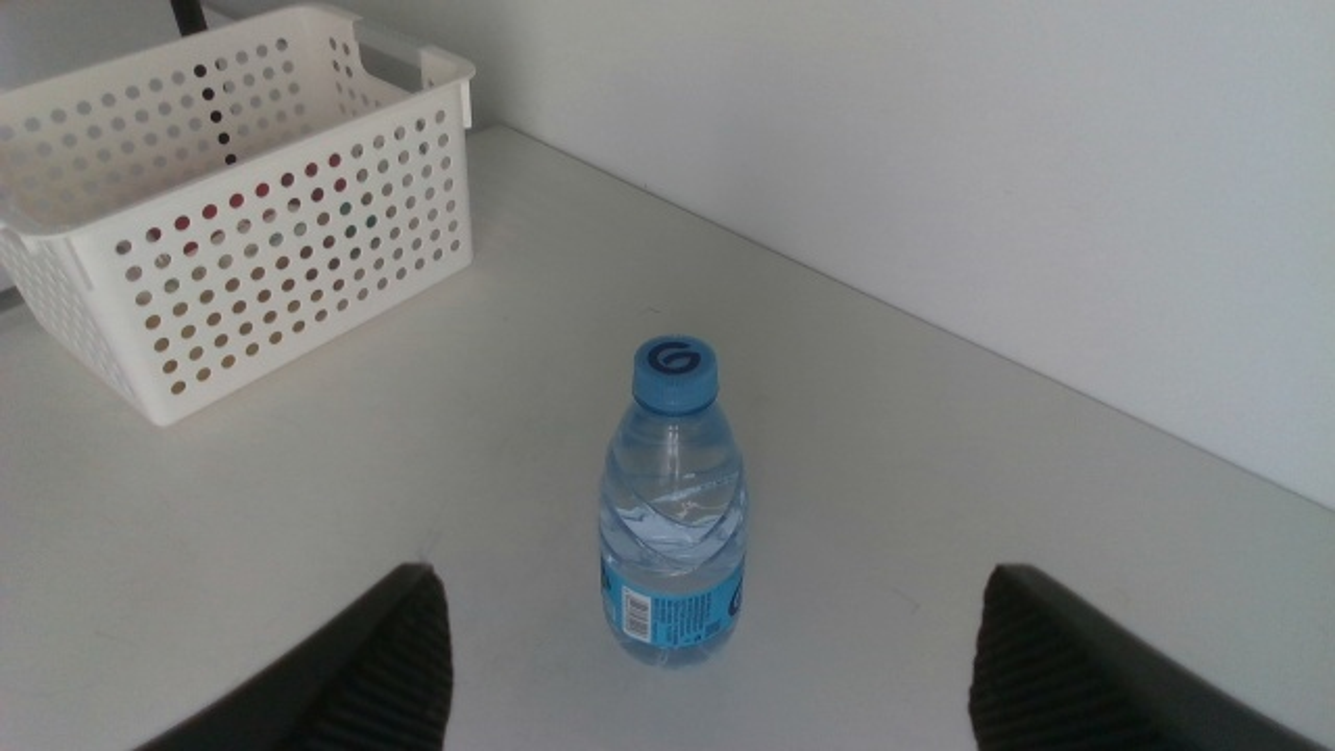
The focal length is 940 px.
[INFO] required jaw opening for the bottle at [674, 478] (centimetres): 6.0
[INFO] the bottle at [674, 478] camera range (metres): 0.367
